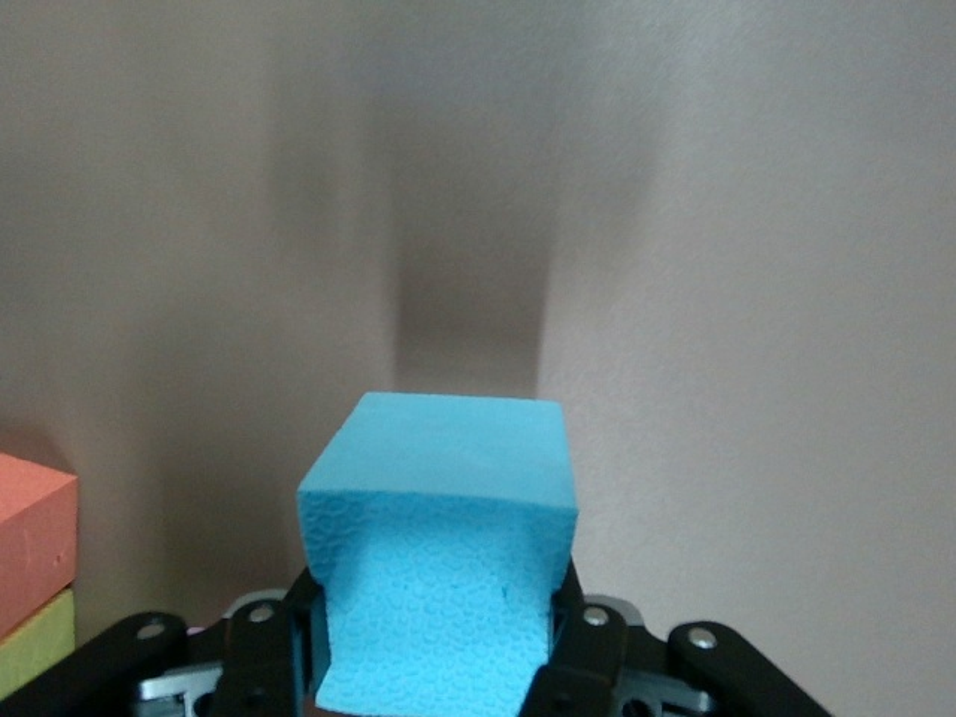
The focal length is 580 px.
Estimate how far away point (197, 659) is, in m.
0.108
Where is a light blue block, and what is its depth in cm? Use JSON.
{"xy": [439, 511], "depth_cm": 11.9}
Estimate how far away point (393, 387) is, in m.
0.253
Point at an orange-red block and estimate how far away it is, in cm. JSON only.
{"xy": [38, 496], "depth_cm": 26.6}
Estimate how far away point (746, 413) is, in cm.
23.8
